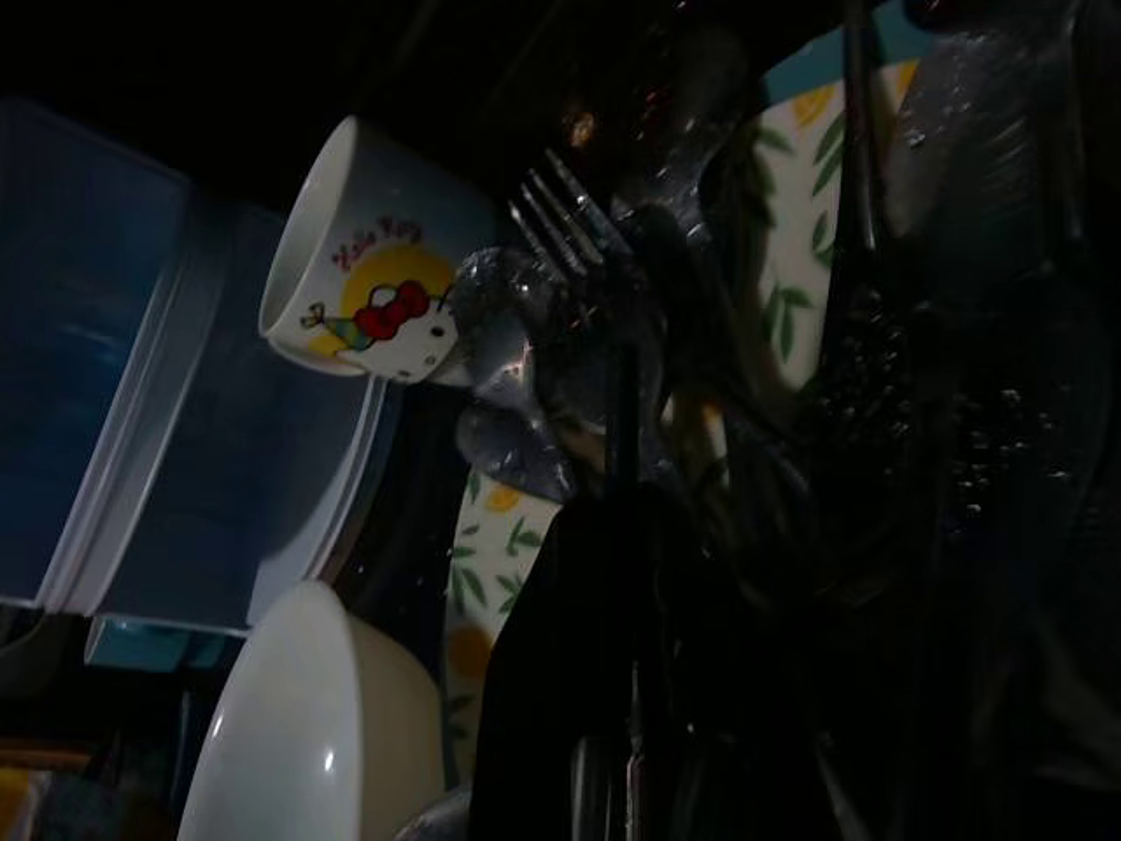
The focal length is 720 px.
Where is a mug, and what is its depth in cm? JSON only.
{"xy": [382, 226], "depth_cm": 23.1}
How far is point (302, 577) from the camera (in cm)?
33.9
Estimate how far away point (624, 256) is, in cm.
14.5
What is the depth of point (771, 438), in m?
0.111
